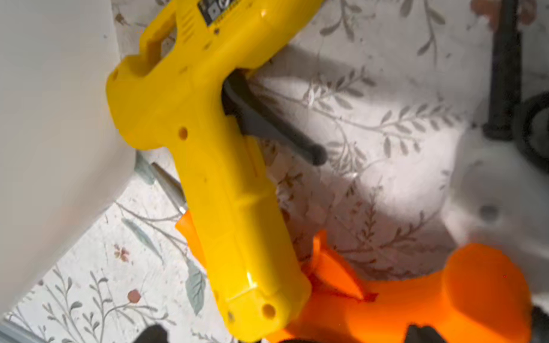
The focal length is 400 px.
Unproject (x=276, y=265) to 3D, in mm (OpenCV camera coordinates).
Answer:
(1, 29, 141)

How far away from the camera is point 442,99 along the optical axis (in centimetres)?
13.8

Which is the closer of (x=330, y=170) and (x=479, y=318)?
(x=479, y=318)

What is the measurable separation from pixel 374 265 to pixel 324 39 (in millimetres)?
90

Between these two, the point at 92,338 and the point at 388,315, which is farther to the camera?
the point at 92,338

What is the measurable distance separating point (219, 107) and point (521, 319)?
108 mm

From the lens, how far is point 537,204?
114 millimetres

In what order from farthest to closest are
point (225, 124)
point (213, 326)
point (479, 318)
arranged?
point (213, 326) → point (225, 124) → point (479, 318)

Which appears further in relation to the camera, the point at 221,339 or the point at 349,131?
the point at 221,339

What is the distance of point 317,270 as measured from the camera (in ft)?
0.504

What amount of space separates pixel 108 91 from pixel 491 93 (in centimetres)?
14.1

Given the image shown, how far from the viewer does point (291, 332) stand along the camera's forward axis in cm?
15.2

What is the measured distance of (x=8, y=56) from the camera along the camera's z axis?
0.441 ft

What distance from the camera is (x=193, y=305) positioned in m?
0.226

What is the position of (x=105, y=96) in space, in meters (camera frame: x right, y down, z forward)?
(-0.074, -0.032, 0.178)

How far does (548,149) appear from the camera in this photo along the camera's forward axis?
114 mm

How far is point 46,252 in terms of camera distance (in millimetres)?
160

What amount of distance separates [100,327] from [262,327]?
6.55 inches

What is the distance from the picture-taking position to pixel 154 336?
9.6cm

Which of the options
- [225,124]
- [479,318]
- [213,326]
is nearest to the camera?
[479,318]

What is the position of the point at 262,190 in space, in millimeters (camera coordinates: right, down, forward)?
(-4, 5, 145)

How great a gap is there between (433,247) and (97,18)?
164 millimetres
